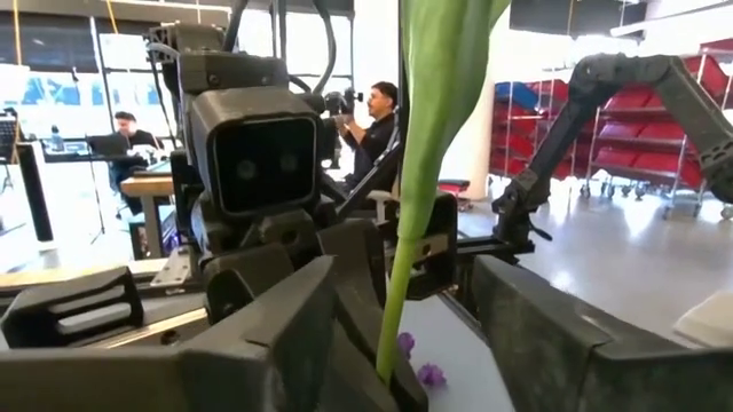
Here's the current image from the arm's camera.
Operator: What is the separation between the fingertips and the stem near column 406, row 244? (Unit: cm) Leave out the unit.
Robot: 0.9
